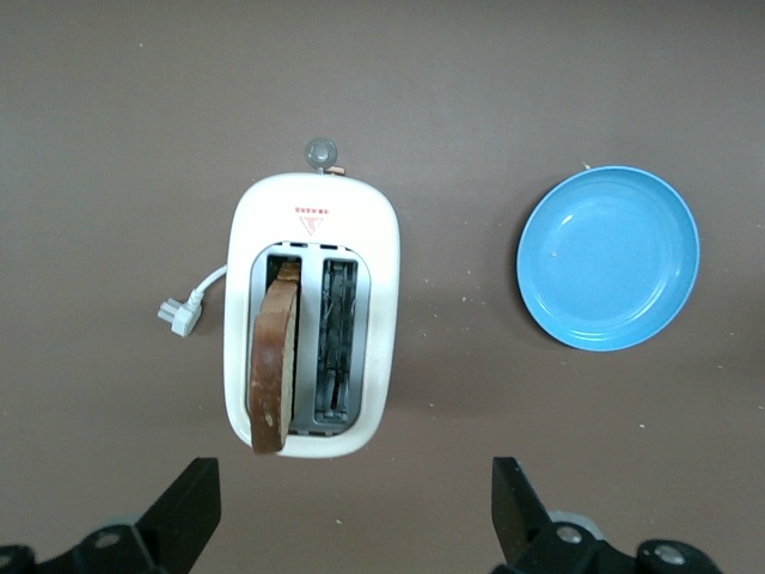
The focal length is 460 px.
What's the range from the camera to the bread slice @ (271, 373)? Report lengths in cm. No need to be exact. Leave out the unit. -> 27
Distance of the bread slice @ (271, 373) relative to the blue plate @ (610, 251)? Report lengths in cm. No need to be exact. Leave out the unit. -> 40
What's the minimum gripper opening that fits around the blue plate @ (610, 251)? Report lengths in cm. No need to be exact. Leave out the unit. -> 20
